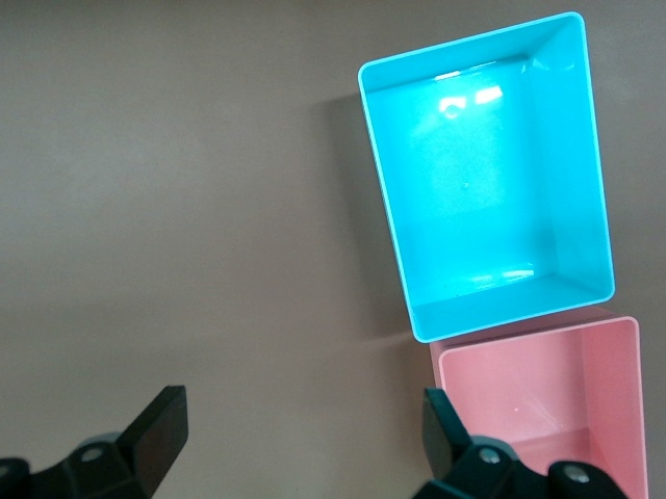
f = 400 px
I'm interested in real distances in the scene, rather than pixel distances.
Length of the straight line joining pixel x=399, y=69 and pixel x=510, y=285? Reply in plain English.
My estimate is 32.6 cm.
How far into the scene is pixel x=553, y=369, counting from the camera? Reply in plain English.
Somewhere near 58.5 cm.
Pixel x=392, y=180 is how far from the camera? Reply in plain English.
Pixel x=392, y=180 sits about 53.8 cm away.
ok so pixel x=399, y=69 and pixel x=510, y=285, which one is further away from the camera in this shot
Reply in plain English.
Pixel x=510, y=285, it's more distant.
